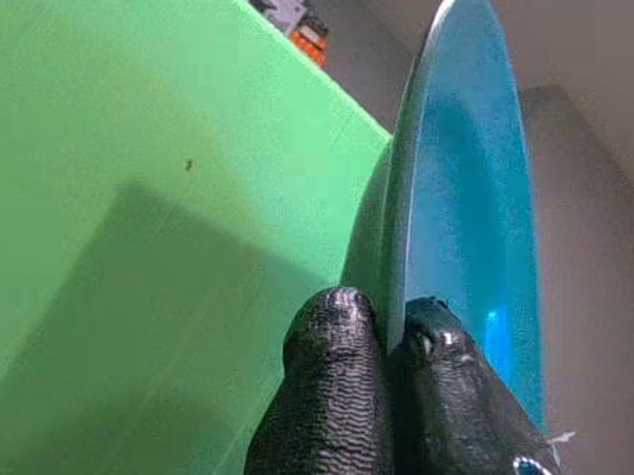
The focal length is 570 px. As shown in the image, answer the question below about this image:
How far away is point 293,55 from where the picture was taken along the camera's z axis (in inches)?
17.35

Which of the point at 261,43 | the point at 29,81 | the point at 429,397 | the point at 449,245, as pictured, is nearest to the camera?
the point at 429,397

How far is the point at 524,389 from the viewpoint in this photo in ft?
0.799

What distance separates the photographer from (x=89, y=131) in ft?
1.221

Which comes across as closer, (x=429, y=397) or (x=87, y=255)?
(x=429, y=397)

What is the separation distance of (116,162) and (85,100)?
4.2 centimetres

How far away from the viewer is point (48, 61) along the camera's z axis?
13.95 inches

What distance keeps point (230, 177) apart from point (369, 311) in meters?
0.355

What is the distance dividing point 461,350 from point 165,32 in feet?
1.204

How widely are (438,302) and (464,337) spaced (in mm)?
13

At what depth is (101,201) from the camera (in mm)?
382

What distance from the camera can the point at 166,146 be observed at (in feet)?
1.310

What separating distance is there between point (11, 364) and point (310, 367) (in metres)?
0.364

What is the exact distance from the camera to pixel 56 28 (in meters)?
0.354

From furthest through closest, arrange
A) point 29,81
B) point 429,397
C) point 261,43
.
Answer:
point 261,43
point 29,81
point 429,397

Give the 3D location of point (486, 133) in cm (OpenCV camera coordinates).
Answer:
(6.4, -3.9, 21.5)

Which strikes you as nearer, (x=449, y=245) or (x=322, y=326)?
(x=322, y=326)

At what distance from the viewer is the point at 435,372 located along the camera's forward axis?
0.237ft

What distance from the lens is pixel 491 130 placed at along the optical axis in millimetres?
215

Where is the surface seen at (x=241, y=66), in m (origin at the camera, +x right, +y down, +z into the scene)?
(-0.055, -0.124, 0.419)

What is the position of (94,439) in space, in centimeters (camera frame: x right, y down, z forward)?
(-16.0, 14.5, 40.3)

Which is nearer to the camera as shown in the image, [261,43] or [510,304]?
[510,304]

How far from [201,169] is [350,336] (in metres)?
0.356
